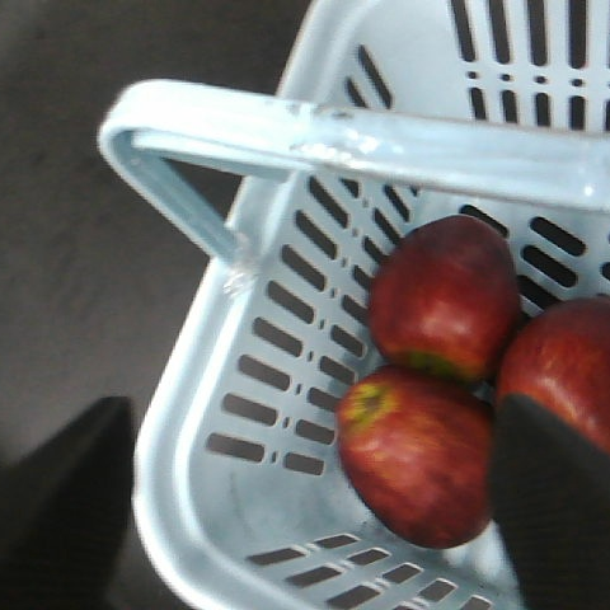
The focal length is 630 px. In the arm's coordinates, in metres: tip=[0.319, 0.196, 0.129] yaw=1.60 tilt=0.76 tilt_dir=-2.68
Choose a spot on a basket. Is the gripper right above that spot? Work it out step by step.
Basket: pixel (549, 159)
Where the gripper would land: (439, 470)
Offset right in the picture ~ 0.047 m
Offset up in the picture ~ 0.049 m
Picture right, in the arm's axes = (cos(yaw), sin(yaw)) = (cos(1.60), sin(1.60)) = (-0.029, 1.000)
Picture up, in the arm's axes = (-sin(yaw), cos(yaw)) = (-1.000, -0.029)
Move = offset right * picture right + offset up * picture up = 0.047 * (-0.029, 1.000) + 0.049 * (-1.000, -0.029) = (-0.050, 0.046) m
Goal = tip + move = (0.319, 0.196) + (-0.050, 0.046) = (0.269, 0.242) m
Length of the move = sqrt((-0.050)**2 + 0.046**2) = 0.068 m
Lined up (within 0.02 m)? 0.068 >= 0.02, so no
